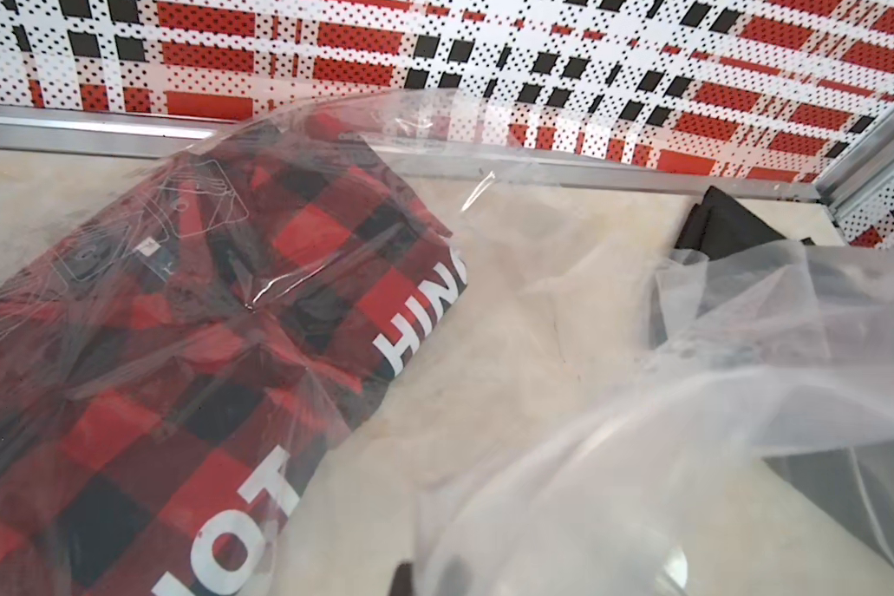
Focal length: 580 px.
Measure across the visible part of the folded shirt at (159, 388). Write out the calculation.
Actual span ≈ 21.7 cm
Edge pixels: (25, 267), (293, 508)
Span in the image = √((293 - 25)² + (508 - 267)²) = 360 px
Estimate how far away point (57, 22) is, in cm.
41.5
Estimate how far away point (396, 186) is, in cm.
46.9
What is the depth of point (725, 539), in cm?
38.7
